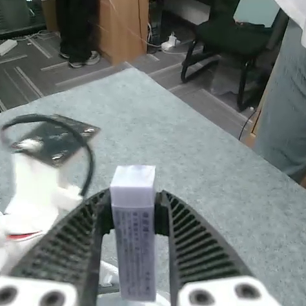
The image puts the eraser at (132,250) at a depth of 5.2 in.
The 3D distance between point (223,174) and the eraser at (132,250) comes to 15.8 in.
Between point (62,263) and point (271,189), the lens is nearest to point (62,263).
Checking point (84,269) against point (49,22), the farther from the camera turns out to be point (49,22).
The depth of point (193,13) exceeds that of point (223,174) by 60.4 in.
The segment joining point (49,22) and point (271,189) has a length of 82.3 in.
